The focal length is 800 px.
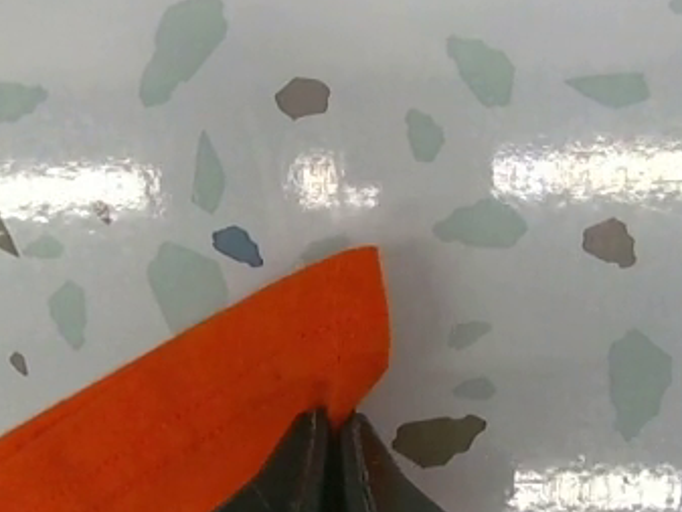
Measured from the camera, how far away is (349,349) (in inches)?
6.23

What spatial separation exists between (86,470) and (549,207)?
0.110m

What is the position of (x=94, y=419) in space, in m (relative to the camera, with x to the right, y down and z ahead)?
(-0.052, 0.035, 0.165)

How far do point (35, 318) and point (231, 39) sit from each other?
2.77 inches

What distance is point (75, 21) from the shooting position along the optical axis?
6.29 inches

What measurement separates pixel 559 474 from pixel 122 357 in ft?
0.310

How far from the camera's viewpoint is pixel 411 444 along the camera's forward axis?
0.163 m

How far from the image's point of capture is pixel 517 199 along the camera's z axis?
156 mm

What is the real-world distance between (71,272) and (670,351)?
12.3cm

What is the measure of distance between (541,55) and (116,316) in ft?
0.324

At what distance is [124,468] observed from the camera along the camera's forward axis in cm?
16.4

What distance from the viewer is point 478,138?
0.156m

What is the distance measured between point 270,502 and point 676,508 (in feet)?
0.341

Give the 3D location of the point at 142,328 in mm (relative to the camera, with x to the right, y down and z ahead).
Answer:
(-41, 15, 165)

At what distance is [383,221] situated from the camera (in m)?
0.159

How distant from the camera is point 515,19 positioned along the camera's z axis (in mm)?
153

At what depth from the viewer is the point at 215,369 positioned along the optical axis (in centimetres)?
16.0

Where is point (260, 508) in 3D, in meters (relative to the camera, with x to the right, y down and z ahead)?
(-0.010, 0.031, 0.094)
